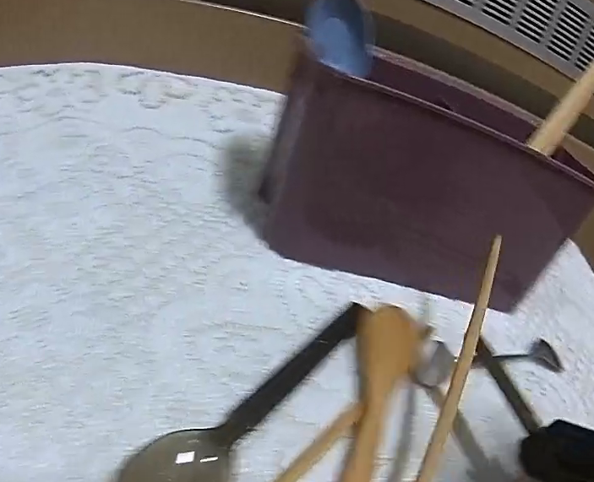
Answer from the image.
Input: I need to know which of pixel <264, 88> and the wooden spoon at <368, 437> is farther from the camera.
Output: Pixel <264, 88>.
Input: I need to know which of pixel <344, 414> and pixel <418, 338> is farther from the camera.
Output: Pixel <418, 338>.
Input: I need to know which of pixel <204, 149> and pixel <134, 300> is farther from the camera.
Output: Pixel <204, 149>.
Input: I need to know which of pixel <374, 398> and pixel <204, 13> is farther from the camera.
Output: Pixel <204, 13>.
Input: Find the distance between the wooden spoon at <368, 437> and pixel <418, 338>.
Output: 2.9 inches.
